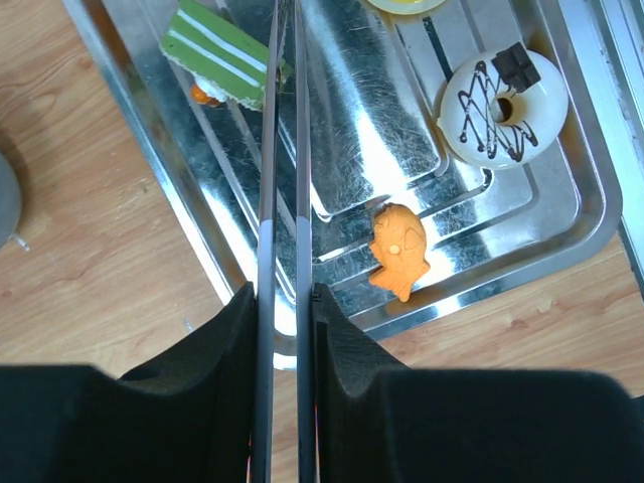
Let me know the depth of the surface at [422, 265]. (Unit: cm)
28 cm
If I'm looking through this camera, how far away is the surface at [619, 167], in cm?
29 cm
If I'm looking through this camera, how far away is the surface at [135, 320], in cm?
32 cm
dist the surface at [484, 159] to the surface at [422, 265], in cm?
7 cm
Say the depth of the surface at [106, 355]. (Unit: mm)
325 mm
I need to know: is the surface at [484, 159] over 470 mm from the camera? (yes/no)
no
